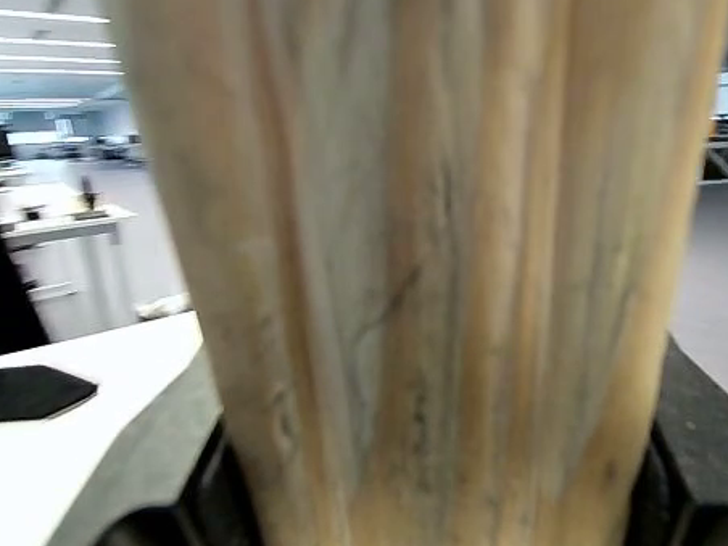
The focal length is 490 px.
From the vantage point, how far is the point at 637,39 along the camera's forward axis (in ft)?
0.126

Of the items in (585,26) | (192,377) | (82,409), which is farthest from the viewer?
(82,409)

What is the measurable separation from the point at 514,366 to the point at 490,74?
31mm

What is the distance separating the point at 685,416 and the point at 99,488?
69 millimetres

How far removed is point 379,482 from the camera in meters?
0.061

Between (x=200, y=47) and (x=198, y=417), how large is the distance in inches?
1.73

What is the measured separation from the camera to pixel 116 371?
2.102ft

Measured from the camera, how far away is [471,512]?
61 millimetres

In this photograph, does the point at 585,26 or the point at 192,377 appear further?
the point at 192,377

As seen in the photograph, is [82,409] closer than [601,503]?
No

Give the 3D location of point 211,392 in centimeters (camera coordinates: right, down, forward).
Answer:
(-2.0, 1.6, 6.9)

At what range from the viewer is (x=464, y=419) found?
0.184ft

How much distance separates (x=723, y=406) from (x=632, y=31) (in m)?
0.048

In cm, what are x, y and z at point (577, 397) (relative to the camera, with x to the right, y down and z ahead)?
(2.4, 1.4, 5.3)

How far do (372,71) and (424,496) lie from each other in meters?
0.049

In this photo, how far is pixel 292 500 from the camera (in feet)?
0.212

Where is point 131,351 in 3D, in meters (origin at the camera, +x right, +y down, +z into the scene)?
(-0.301, 0.103, 0.695)

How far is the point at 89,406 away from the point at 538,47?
625mm

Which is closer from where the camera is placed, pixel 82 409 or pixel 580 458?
pixel 580 458

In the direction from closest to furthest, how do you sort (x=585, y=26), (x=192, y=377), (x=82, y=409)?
(x=585, y=26)
(x=192, y=377)
(x=82, y=409)

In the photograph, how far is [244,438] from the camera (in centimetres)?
6.2

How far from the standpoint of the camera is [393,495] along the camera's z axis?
62 millimetres

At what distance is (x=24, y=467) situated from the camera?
0.472 meters
